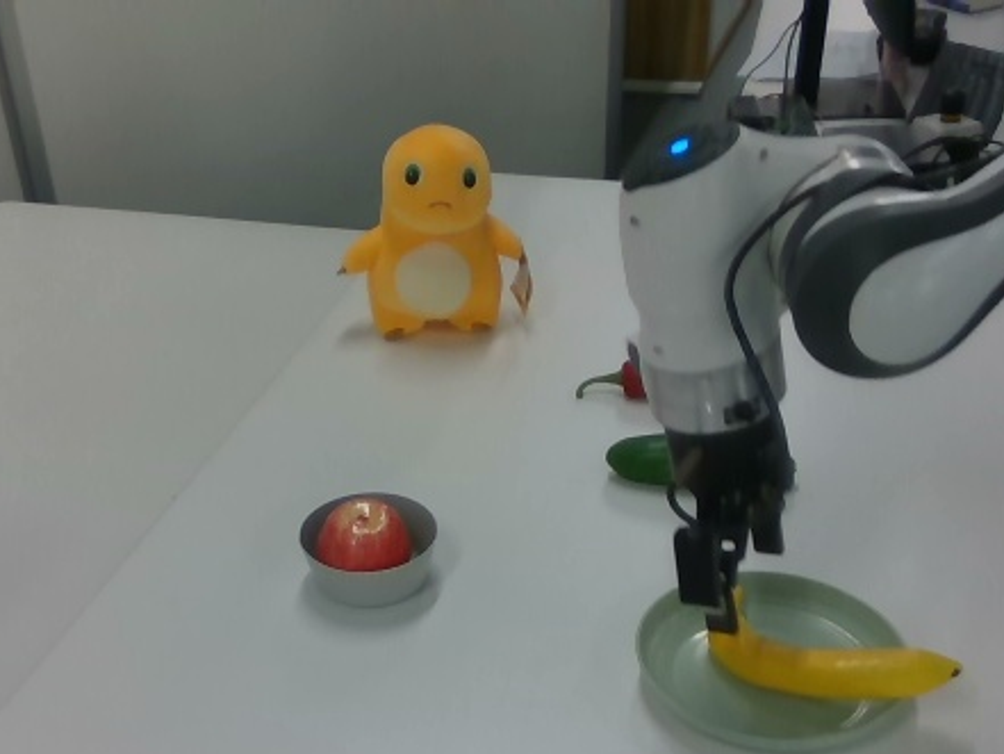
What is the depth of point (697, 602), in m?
0.942
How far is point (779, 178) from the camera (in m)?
0.811
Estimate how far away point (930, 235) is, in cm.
72.7
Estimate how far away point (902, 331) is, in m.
0.743
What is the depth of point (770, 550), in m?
1.036
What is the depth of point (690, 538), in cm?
91.8
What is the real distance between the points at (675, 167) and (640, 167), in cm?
2.6
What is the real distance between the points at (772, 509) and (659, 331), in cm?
21.5
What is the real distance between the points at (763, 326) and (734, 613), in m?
0.213
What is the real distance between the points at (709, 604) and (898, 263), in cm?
28.5
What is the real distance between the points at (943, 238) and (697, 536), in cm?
25.8
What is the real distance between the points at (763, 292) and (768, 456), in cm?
11.5
